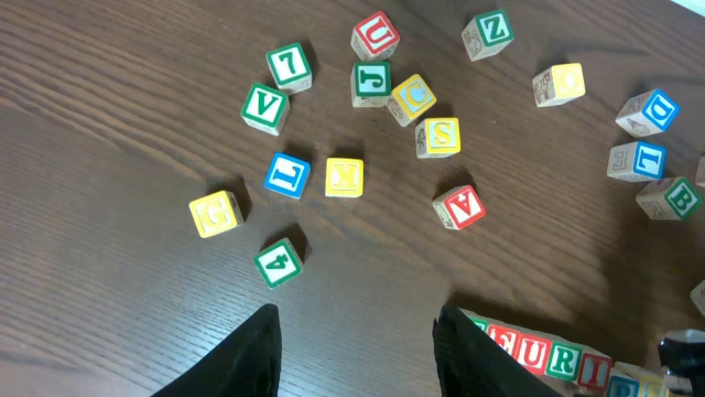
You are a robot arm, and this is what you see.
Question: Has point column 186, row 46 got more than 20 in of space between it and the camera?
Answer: No

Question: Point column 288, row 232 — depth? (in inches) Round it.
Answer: About 12 in from the camera.

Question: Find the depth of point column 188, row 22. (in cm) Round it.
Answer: Roughly 32 cm from the viewpoint.

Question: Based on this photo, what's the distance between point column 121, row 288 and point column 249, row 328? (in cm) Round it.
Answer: I'd say 29 cm.

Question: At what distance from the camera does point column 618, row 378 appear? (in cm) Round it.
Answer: Point column 618, row 378 sits about 31 cm away.

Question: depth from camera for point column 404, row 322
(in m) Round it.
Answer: About 0.33 m.

